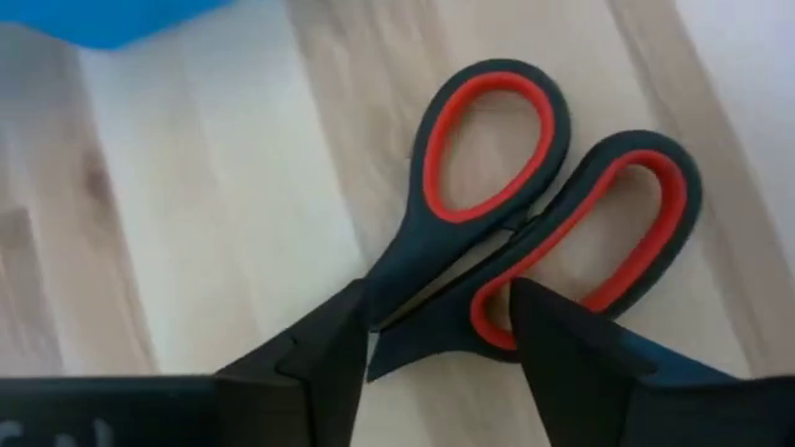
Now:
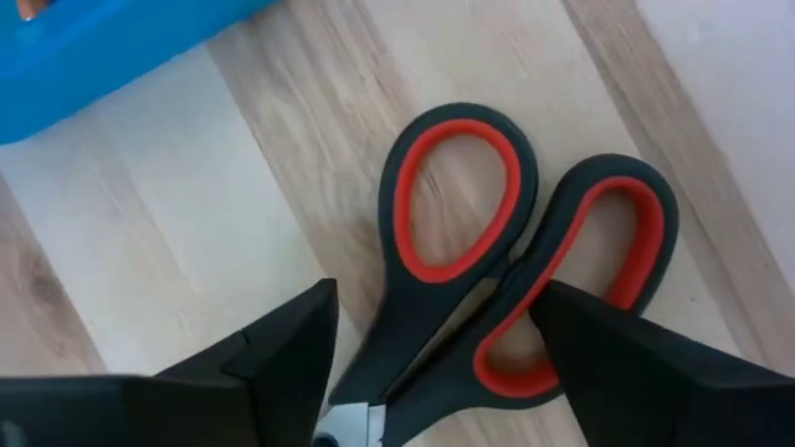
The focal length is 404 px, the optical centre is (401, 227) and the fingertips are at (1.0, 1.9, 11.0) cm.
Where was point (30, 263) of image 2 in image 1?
[89, 161]
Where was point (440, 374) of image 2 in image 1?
[439, 311]
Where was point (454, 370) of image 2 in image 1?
[453, 310]
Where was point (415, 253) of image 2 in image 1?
[437, 193]
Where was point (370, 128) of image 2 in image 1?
[410, 76]
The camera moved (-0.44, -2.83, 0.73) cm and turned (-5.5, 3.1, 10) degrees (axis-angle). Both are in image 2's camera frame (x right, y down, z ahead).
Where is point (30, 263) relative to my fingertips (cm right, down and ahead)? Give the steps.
Match in image 1: (89, 161)
Lens distortion: small
Without the rotation = (89, 161) rotated by (5.5, -3.1, -10) degrees = (37, 178)
Parallax in y = 178 - 263 = -85 px
Pixels from centre = 178 - 227 = -49 px
Depth = (focal length * move down - pixels from centre * move ahead) / parallax = (404 * (-2.83) - (-49) * 0.73) / (-85) = (-1143.32 - (-35.77)) / (-85) = -1107.55 / (-85) = 13.0 cm
Right of the camera ~ -12.1 cm
Down from the camera ~ 1.2 cm
From the fingertips = (right, down, depth) - fingertips = (-12.1, 1.2, 13.0) - (1.0, 1.9, 11.0) = (-13.1, -0.7, 2.0) cm
Between the fingers? no
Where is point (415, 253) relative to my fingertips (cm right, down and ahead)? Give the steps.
Match in image 1: (437, 193)
Lens distortion: small
Without the rotation = (437, 193) rotated by (5.5, -3.1, -10) degrees = (406, 150)
Parallax in y = 150 - 253 = -103 px
Pixels from centre = 150 - 227 = -77 px
Depth = (focal length * move down - pixels from centre * move ahead) / parallax = (404 * (-2.83) - (-77) * 0.73) / (-103) = (-1143.32 - (-56.21)) / (-103) = -1087.11 / (-103) = 10.6 cm
Right of the camera = (x - centre x) * depth / focal length = (415 - 401) * 10.6 / 404 = 0.4 cm
Down from the camera = (y - centre y) * depth / focal length = (253 - 227) * 10.6 / 404 = 0.7 cm
From the fingertips = (right, down, depth) - fingertips = (0.4, 0.7, 10.6) - (1.0, 1.9, 11.0) = (-0.6, -1.2, -0.4) cm
Between the fingers? maybe
